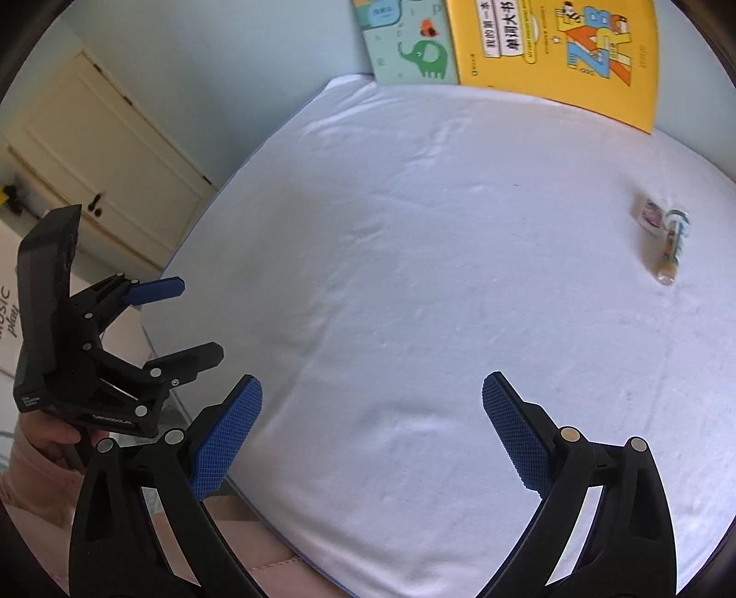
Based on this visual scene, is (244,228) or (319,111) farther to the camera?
(319,111)

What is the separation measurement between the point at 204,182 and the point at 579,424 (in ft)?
7.196

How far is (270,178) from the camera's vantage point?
406 millimetres

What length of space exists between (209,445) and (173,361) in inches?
3.23

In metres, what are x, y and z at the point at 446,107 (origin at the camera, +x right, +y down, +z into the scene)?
(0.110, -0.285, 0.336)

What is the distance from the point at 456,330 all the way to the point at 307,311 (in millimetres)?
139

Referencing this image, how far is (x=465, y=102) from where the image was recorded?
33.0cm

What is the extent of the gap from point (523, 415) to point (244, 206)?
0.445m

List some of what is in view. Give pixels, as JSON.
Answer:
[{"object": "cream door", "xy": [101, 166]}, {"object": "little printed wrapper", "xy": [650, 213]}, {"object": "green elephant book", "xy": [407, 44]}, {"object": "yellow book", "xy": [557, 50]}]

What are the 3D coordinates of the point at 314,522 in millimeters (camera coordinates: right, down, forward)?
(-47, 183, 178)

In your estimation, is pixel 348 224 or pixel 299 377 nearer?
pixel 299 377

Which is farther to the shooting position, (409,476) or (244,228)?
(244,228)

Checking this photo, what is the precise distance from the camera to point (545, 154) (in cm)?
24.6

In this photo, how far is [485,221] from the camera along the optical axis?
0.240m

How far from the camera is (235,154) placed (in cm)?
103.1

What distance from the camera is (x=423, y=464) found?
0.177m

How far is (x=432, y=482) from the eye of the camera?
0.556 feet

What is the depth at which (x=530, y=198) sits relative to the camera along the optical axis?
0.763ft
